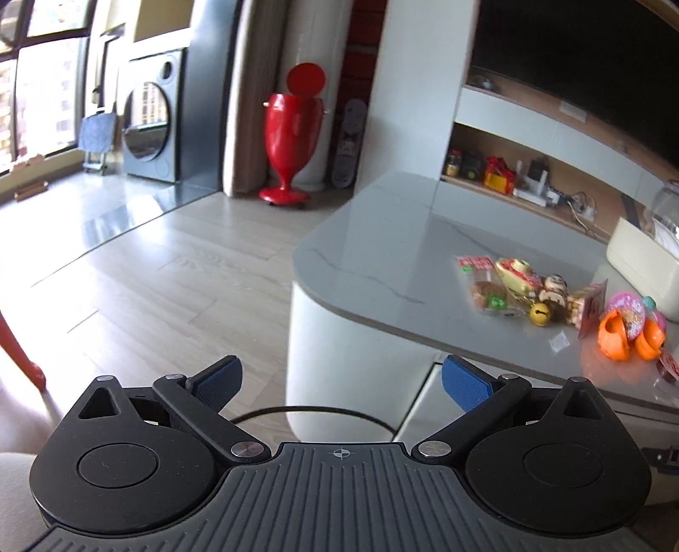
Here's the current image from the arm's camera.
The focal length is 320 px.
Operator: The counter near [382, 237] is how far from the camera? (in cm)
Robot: Depth: 35.4 cm.
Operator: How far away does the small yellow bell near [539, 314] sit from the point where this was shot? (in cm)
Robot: I'd say 25.1 cm.
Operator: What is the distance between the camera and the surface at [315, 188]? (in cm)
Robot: I'd estimate 170.4 cm.
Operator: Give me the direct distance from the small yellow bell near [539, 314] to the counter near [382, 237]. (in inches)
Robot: Close to 7.4 in.
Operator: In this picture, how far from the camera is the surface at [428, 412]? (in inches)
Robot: The surface at [428, 412] sits about 9.5 in away.
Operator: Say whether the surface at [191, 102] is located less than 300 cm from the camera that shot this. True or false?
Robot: true
